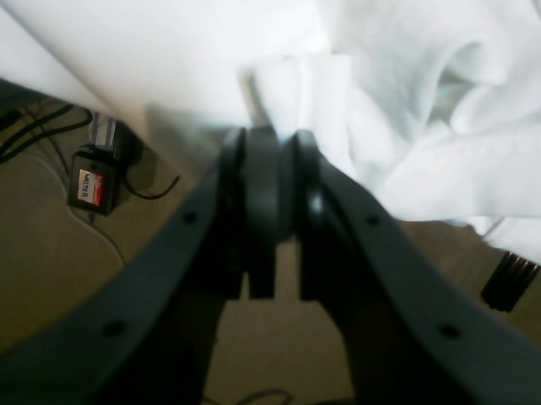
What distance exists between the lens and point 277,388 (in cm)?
130.0

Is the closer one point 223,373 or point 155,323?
point 155,323

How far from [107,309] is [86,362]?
0.010 m

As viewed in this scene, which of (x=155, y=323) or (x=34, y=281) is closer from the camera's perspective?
(x=155, y=323)

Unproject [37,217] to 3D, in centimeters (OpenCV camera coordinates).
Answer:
(-59.6, 3.8, 103.2)

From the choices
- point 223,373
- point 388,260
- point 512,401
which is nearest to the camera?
point 512,401

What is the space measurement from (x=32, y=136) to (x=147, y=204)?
0.302m

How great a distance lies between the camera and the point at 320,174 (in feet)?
0.313

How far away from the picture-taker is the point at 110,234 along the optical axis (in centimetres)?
104.2

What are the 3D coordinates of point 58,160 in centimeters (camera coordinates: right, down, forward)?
(-50.5, -10.1, 95.8)

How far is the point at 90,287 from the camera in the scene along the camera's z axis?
1119 mm

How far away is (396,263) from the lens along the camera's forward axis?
0.070 meters

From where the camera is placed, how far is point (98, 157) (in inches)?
34.40

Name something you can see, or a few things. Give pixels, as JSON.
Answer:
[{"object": "T-shirt", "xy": [432, 73]}]

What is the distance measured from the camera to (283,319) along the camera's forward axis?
1.165 metres

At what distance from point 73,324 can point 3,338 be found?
1.428 meters

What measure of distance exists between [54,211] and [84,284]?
227mm

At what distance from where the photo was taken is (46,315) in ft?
3.825
